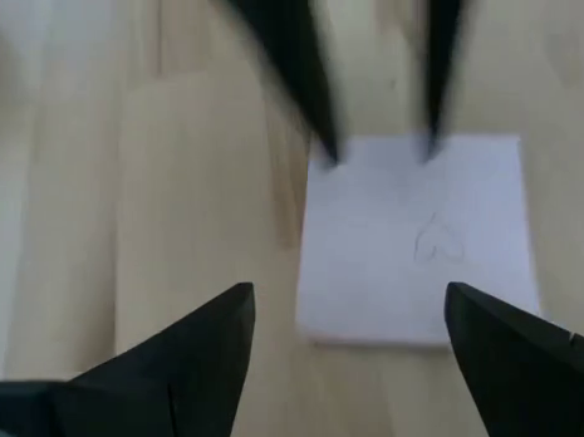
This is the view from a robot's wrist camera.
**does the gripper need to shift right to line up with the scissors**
No

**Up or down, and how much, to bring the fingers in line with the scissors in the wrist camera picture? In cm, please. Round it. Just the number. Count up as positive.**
+7

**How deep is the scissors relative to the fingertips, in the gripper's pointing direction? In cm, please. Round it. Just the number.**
2

